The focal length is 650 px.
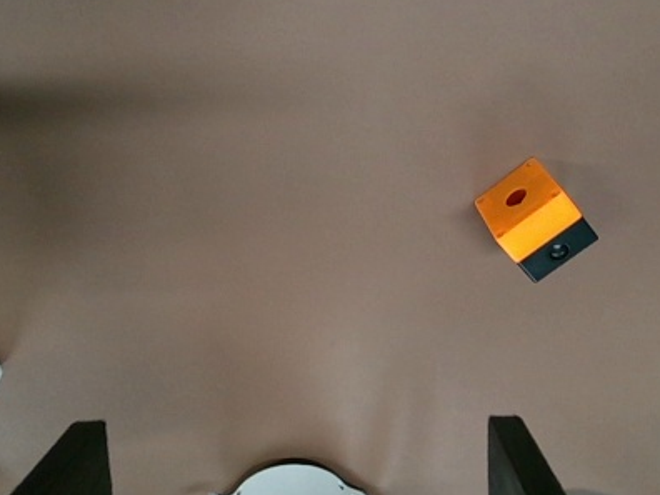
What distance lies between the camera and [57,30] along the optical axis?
0.512 m

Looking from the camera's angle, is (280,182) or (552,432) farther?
(552,432)

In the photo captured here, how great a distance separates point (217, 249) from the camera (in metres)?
0.631

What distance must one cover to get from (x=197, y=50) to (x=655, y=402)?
26.29 inches

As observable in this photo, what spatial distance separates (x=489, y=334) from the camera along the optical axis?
2.336 ft

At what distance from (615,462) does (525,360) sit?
23.1 centimetres

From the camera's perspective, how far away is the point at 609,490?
869 millimetres

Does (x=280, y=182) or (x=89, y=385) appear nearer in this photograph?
(x=280, y=182)

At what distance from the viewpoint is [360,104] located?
1.843ft

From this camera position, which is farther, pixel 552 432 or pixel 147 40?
pixel 552 432

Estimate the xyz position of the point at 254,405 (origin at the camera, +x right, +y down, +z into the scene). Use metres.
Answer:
(-0.085, 0.177, 0.744)

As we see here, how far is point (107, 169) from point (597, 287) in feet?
1.676

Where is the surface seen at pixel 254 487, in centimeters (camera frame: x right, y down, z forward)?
(-8.9, 28.1, 78.4)

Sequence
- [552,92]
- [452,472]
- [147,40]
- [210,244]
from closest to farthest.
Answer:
1. [147,40]
2. [552,92]
3. [210,244]
4. [452,472]

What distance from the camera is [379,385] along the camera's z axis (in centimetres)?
74.1

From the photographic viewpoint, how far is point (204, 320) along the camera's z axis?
676 mm

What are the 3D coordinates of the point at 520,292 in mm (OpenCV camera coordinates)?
(202, 47, 684)

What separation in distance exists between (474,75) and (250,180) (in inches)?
8.75

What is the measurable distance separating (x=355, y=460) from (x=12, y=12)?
0.608 m

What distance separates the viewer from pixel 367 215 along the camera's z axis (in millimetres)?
623

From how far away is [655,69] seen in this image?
0.561m

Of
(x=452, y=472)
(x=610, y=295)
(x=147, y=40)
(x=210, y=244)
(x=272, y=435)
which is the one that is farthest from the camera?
(x=452, y=472)

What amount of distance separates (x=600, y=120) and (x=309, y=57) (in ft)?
0.907
